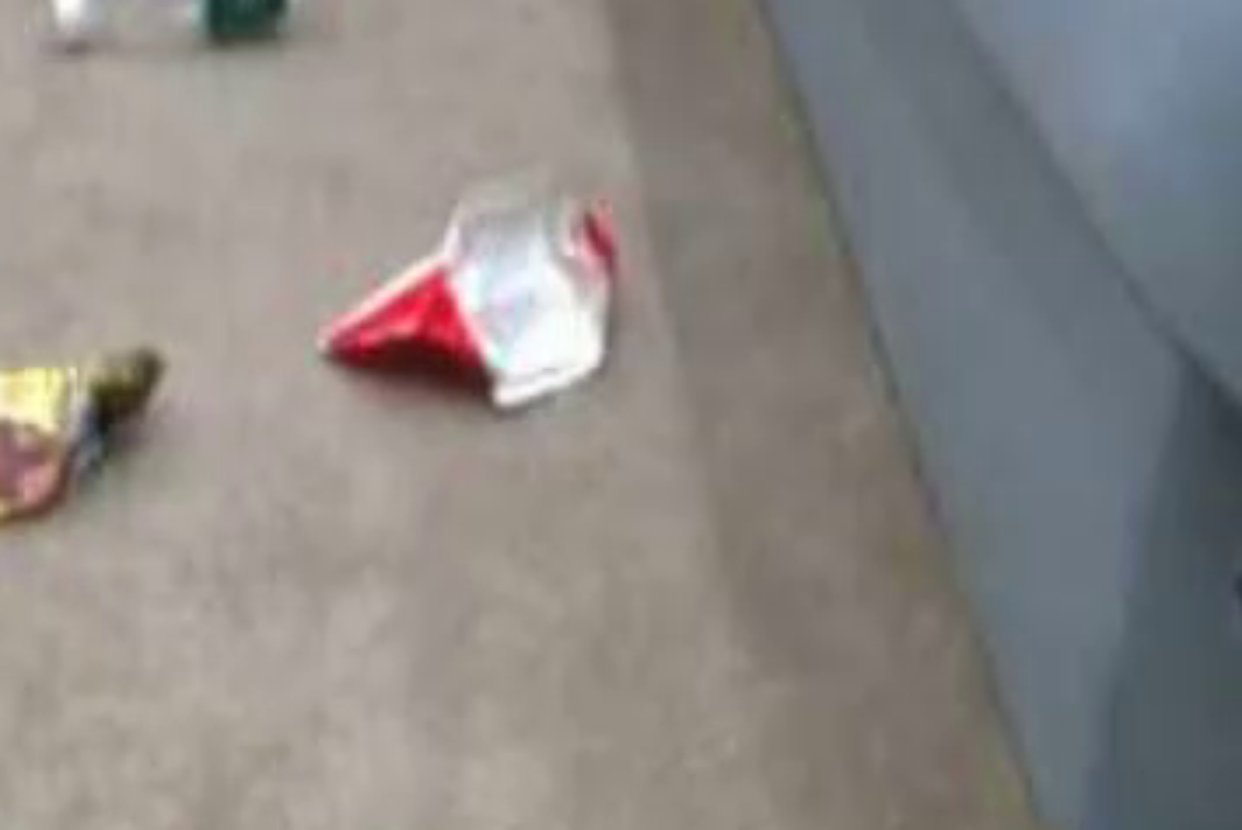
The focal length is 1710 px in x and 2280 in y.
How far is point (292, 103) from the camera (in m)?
1.064
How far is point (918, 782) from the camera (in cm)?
67.5
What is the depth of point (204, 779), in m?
0.646
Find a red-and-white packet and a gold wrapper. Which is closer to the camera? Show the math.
Red-and-white packet: at (484, 299), depth ≈ 85.0 cm
Gold wrapper: at (22, 436), depth ≈ 76.9 cm
Depths: 76.9 < 85.0
Answer: gold wrapper
